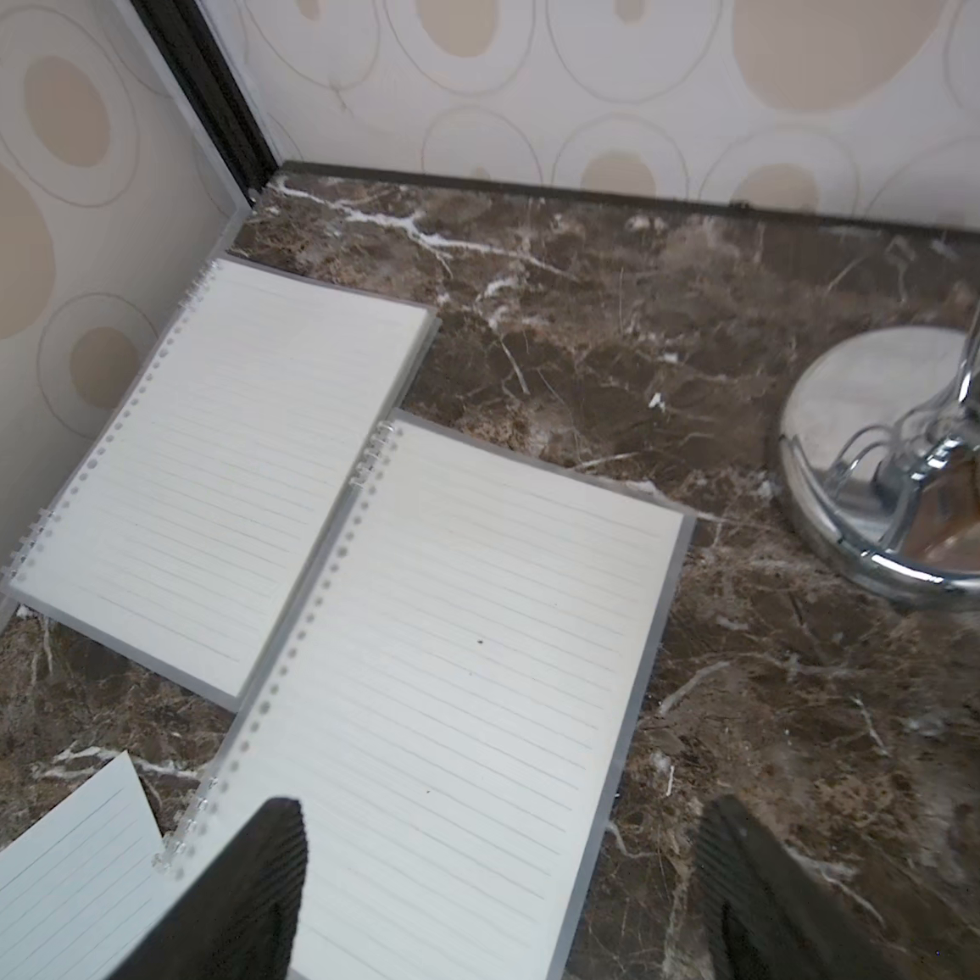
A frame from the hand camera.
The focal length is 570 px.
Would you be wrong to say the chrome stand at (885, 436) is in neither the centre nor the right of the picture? yes
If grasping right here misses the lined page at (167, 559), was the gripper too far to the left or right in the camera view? right
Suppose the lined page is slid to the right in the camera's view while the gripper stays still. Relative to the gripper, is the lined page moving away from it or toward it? toward it
